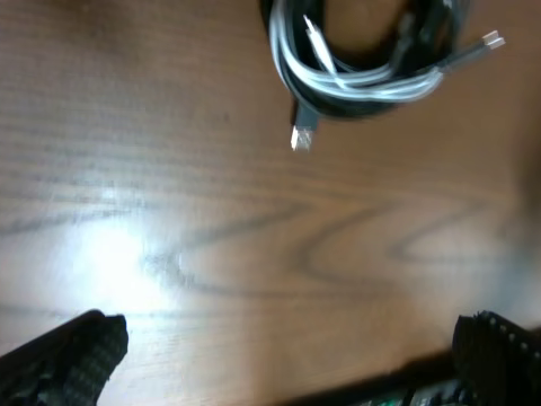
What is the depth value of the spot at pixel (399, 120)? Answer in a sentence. From the viewpoint of this photo, the spot at pixel (399, 120) is 25.4 cm away.
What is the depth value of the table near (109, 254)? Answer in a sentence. From the viewpoint of this photo, the table near (109, 254) is 21.4 cm away.
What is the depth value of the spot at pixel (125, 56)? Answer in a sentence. From the viewpoint of this photo, the spot at pixel (125, 56) is 17.7 cm away.
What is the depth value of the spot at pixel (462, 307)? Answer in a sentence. From the viewpoint of this photo, the spot at pixel (462, 307) is 39.3 cm away.
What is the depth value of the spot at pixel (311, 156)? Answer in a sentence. From the viewpoint of this photo, the spot at pixel (311, 156) is 23.9 cm away.
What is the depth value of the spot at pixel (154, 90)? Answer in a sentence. From the viewpoint of this photo, the spot at pixel (154, 90) is 18.8 cm away.
